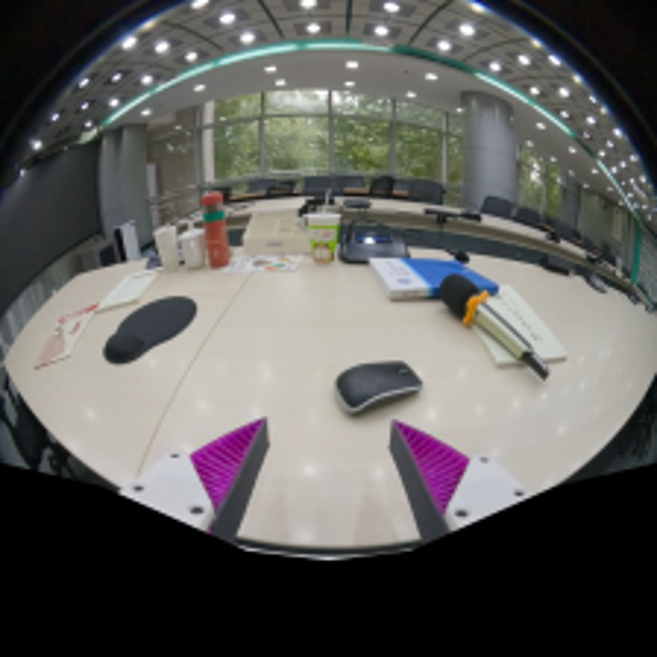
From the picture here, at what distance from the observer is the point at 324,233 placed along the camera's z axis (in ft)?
2.018

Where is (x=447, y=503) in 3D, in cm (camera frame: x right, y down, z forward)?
(4.4, 6.6, 7.1)

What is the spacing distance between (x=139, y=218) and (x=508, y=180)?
21.950 feet

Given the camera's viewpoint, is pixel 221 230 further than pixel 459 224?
No

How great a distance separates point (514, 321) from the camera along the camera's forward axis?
430 millimetres

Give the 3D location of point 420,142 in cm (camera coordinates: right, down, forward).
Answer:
(194.1, -391.5, 408.1)

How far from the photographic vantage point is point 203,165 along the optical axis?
4.132 m

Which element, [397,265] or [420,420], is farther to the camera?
[397,265]

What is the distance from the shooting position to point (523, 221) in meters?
2.898

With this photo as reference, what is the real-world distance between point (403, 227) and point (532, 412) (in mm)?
1703

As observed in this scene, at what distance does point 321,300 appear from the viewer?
51.1cm

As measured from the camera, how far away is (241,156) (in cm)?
416.1

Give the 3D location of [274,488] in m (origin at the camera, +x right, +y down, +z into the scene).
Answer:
(-0.052, 0.151, 0.203)

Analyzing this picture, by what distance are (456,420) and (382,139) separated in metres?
5.593

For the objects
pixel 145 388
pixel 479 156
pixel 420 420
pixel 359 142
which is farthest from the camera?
pixel 359 142

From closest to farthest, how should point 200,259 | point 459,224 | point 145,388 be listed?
point 145,388
point 200,259
point 459,224

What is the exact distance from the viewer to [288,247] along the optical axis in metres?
0.755

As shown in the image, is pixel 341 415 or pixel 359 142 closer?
pixel 341 415

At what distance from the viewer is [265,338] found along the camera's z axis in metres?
0.404

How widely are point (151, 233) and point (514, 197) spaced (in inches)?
270.94

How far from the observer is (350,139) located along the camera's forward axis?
411.3 centimetres

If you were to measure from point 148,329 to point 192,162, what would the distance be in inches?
214.64

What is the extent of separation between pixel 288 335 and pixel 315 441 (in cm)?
19.9
